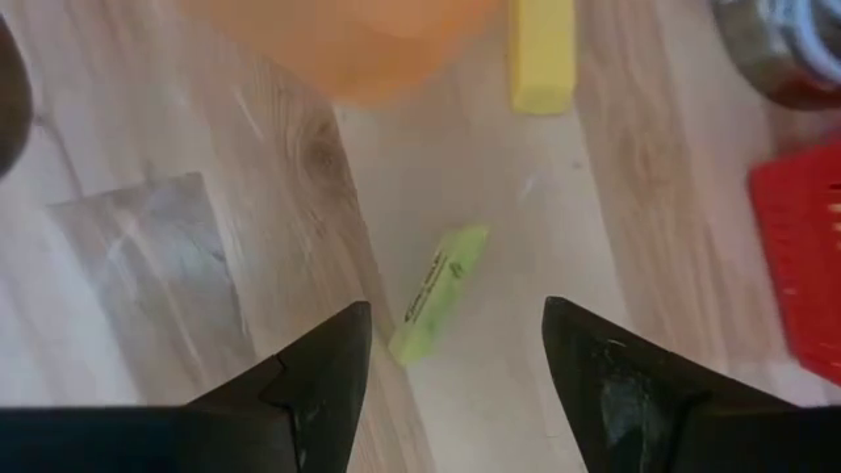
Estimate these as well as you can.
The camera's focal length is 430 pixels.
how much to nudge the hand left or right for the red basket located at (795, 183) 12.9 centimetres to the right
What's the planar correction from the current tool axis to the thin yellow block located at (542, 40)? 3.0 centimetres to the right / 7.1 centimetres up
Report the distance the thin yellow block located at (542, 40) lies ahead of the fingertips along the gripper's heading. roughly 6.4 centimetres
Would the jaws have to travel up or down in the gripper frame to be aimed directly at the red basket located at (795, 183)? up
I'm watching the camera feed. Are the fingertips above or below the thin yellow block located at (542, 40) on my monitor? below
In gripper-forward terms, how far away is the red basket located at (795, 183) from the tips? roughly 5.9 centimetres
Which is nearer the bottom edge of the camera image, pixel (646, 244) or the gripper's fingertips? the gripper's fingertips
